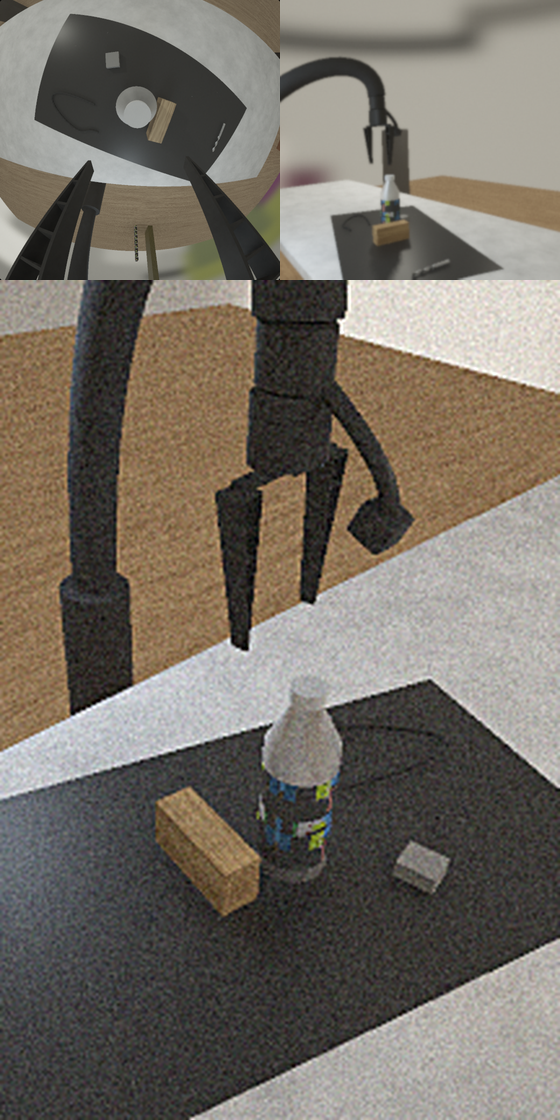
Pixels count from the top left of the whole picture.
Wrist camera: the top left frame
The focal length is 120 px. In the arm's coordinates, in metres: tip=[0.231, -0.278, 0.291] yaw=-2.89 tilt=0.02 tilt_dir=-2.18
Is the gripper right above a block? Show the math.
Block: at (160, 120)
Where the gripper would land: (135, 112)
Gap right in the image ≈ 0.057 m
Gap up in the image ≈ -0.011 m
Image right, in the arm's axes = (cos(yaw), sin(yaw)) = (cos(-2.89), sin(-2.89)) = (-0.969, -0.249)
Image up, in the arm's axes = (-sin(yaw), cos(yaw)) = (0.249, -0.969)
Move = gap right × image right + gap up × image up = 0.057 × (-0.969, -0.249) + (-0.011) × (0.249, -0.969) = (-0.058, -0.004) m
New position = tip + move = (0.231, -0.278) + (-0.058, -0.004) = (0.173, -0.282) m
Length of the move = √((-0.058)² + (-0.004)²) = 0.058 m
Lined up (within 0.02 m)? 0.058 ≥ 0.02, so no
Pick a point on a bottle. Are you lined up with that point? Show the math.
Bottle: at (136, 109)
Where the gripper would land: (135, 112)
Gap right in the image ≈ 0.001 m
Gap up in the image ≈ 0.042 m
Image right, in the arm's axes = (cos(yaw), sin(yaw)) = (cos(-2.89), sin(-2.89)) = (-0.969, -0.249)
Image up, in the arm's axes = (-sin(yaw), cos(yaw)) = (0.249, -0.969)
Move = gap right × image right + gap up × image up = 0.001 × (-0.969, -0.249) + 0.042 × (0.249, -0.969) = (0.009, -0.041) m
New position = tip + move = (0.231, -0.278) + (0.009, -0.041) = (0.240, -0.319) m
Length of the move = √(0.009² + (-0.041)²) = 0.042 m
Lined up (within 0.02 m)? 0.042 ≥ 0.02, so no
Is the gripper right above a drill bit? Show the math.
Drill bit: at (219, 136)
Where the gripper would land: (135, 112)
Gap right in the image ≈ 0.271 m
Gap up in the image ≈ -0.074 m
Image right, in the arm's axes = (cos(yaw), sin(yaw)) = (cos(-2.89), sin(-2.89)) = (-0.969, -0.249)
Image up, in the arm's axes = (-sin(yaw), cos(yaw)) = (0.249, -0.969)
Move = gap right × image right + gap up × image up = 0.271 × (-0.969, -0.249) + (-0.074) × (0.249, -0.969) = (-0.281, 0.004) m
New position = tip + move = (0.231, -0.278) + (-0.281, 0.004) = (-0.050, -0.274) m
Length of the move = √((-0.281)² + 0.004²) = 0.281 m
Lined up (within 0.02 m)? 0.281 ≥ 0.02, so no
